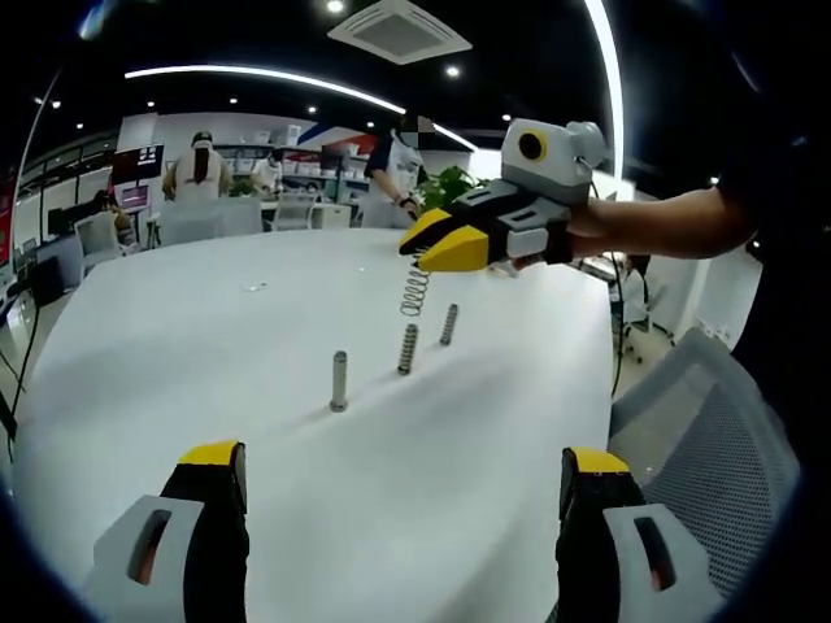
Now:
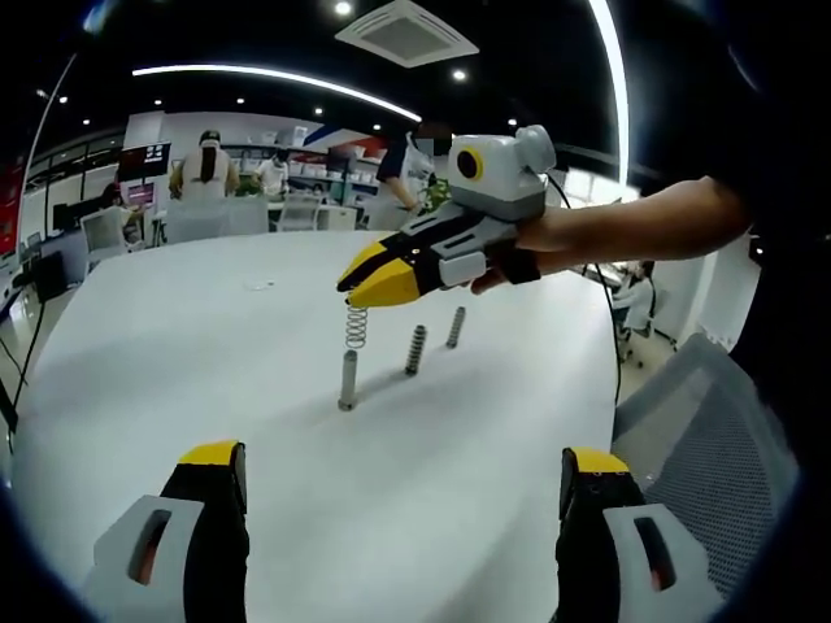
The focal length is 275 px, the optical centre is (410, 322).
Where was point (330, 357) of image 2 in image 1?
[323, 359]
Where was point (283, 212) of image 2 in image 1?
[278, 211]
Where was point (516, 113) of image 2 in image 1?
[512, 109]
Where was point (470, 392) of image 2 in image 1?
[466, 390]
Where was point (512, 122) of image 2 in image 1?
[506, 118]
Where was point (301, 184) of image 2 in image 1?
[296, 183]
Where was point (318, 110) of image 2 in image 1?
[312, 109]
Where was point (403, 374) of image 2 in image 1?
[395, 373]
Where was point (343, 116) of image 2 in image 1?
[336, 114]
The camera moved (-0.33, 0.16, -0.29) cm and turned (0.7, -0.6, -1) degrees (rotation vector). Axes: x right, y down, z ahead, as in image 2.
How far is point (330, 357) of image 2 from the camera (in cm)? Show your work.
In image 1: (323, 359)
Lens distortion: small
Corrected for the turn = (323, 359) rotated by (-0.7, 0.6, 1) degrees = (325, 361)
Parallax in x = 325 - 330 = -5 px, too small to triangulate
Depth ~ 30.7 cm
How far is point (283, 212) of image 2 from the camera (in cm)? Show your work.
In image 1: (278, 211)
Lens distortion: too large to triangulate
Depth ~ 256.5 cm
